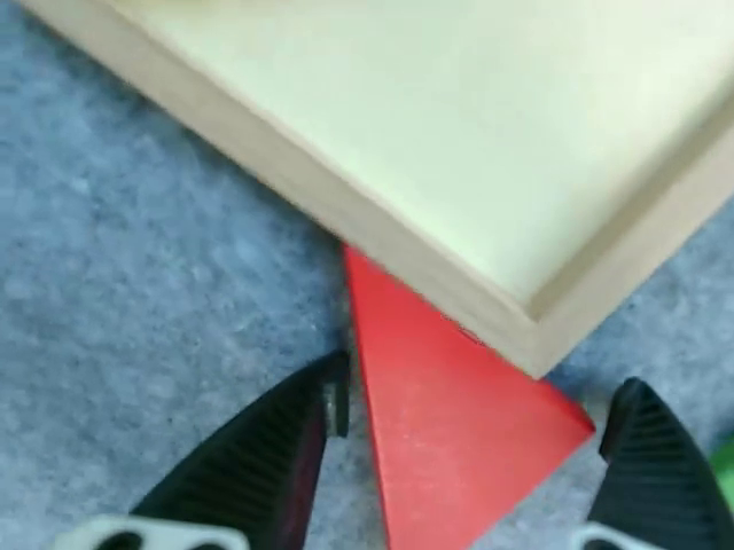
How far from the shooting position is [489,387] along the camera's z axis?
10.7cm

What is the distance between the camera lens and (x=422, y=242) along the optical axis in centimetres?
9.6

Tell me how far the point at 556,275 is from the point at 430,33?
0.05 metres

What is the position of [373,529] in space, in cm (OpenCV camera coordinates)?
(-0.2, 6.4, 13.1)

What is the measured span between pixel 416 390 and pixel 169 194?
6.3cm

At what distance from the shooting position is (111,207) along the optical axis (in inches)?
4.03

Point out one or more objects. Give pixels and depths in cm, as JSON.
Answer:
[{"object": "red triangle", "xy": [459, 440], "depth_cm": 11.1}]

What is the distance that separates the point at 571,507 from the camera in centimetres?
12.9

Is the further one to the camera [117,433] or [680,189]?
[117,433]

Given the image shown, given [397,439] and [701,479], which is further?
[397,439]

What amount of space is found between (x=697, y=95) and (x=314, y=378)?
0.09 meters

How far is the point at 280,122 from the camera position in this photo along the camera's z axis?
0.09m

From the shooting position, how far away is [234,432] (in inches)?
3.64

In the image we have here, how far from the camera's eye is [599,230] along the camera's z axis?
0.10 m

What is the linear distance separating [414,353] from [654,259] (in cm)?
4.9

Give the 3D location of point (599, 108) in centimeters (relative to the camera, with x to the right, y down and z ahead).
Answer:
(3.9, -3.0, 9.3)

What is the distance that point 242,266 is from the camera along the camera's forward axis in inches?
4.21
